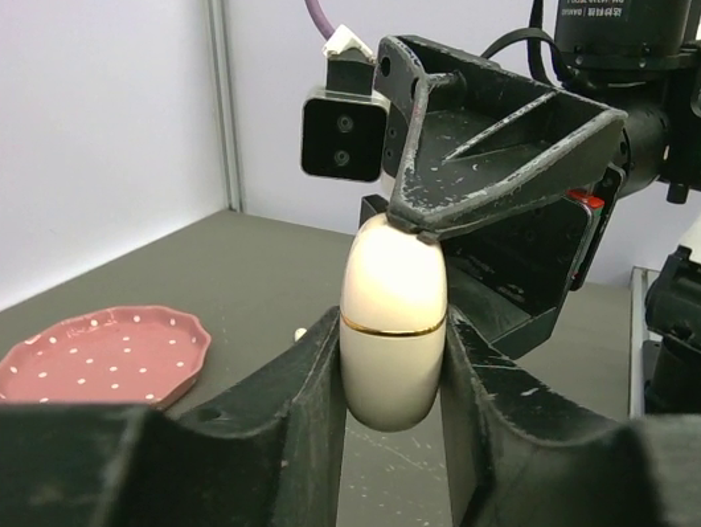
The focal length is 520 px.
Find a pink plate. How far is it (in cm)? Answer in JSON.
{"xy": [115, 355], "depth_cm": 53.1}
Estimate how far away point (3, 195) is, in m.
0.627
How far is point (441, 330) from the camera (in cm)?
11.4
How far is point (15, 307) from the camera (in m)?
0.629
